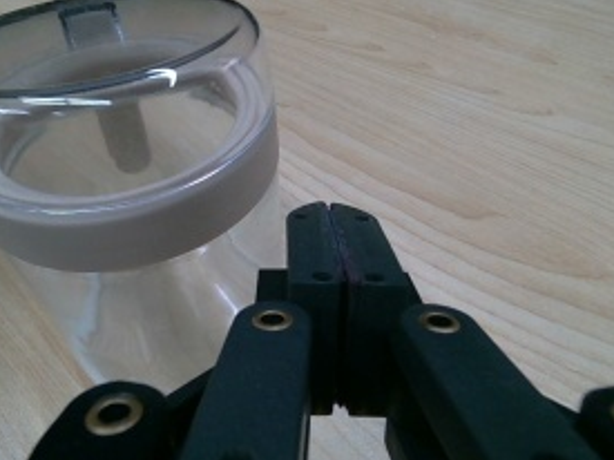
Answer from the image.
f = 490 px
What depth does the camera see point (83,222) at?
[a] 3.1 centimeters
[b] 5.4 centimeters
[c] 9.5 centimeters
c
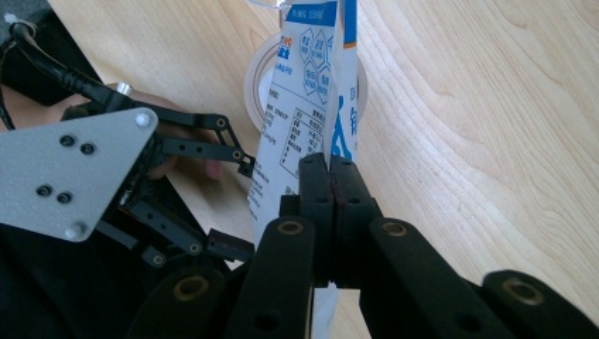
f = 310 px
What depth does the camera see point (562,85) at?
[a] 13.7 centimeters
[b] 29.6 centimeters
b
